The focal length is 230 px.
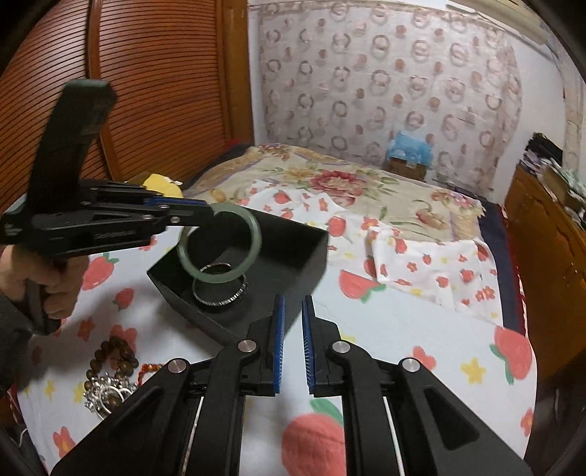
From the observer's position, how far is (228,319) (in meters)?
0.205

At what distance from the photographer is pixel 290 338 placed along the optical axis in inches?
7.53

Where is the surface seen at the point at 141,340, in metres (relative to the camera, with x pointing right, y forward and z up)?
(-0.158, 0.183, -0.098)

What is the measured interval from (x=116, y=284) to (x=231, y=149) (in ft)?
3.722

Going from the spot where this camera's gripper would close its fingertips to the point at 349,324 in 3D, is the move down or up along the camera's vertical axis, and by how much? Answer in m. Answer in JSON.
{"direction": "down", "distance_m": 0.037}

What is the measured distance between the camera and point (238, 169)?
105.0cm

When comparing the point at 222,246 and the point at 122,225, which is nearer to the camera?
the point at 122,225

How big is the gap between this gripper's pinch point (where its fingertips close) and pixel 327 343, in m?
0.048

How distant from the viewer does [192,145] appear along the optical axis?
971 millimetres

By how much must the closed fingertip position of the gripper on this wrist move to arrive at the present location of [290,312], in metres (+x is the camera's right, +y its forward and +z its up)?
(-0.002, 0.054, -0.018)

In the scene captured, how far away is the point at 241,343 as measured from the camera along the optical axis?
78 mm

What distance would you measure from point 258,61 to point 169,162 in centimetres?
157.1

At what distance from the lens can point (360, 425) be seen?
1.68 inches

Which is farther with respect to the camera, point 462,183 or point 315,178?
point 462,183

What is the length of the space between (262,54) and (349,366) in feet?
7.801

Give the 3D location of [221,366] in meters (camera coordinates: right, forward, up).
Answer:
(-0.023, 0.065, -0.040)

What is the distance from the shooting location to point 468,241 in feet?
2.054

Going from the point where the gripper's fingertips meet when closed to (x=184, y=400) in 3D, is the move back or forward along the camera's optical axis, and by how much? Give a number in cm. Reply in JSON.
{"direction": "back", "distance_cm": 7.4}

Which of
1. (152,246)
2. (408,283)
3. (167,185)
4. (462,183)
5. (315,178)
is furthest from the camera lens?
(462,183)

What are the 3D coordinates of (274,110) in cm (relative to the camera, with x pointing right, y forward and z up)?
(-17.3, 190.6, 132.8)

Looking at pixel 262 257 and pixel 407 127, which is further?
pixel 407 127

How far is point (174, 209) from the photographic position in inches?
6.14

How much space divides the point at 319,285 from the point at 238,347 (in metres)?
0.167

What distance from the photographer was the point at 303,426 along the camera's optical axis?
131mm

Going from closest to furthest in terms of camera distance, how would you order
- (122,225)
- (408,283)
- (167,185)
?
(122,225)
(408,283)
(167,185)

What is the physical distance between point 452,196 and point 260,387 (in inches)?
49.46

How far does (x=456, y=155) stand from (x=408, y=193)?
99.0cm
